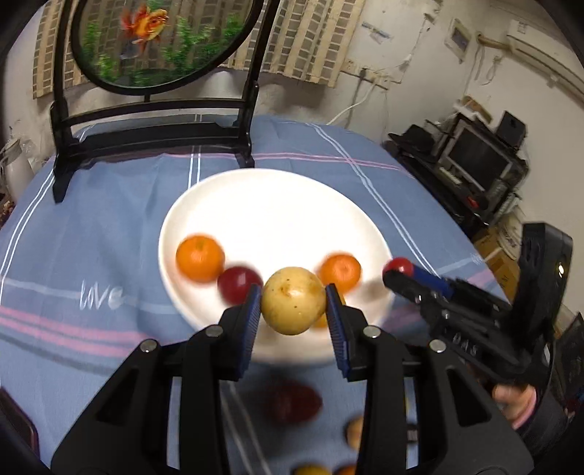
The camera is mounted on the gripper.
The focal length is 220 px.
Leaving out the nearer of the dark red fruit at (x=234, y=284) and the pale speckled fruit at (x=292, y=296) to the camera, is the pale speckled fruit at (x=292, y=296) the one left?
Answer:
No.
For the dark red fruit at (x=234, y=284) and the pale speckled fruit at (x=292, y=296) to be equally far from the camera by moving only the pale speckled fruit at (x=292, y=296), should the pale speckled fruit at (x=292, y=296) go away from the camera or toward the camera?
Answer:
Away from the camera.
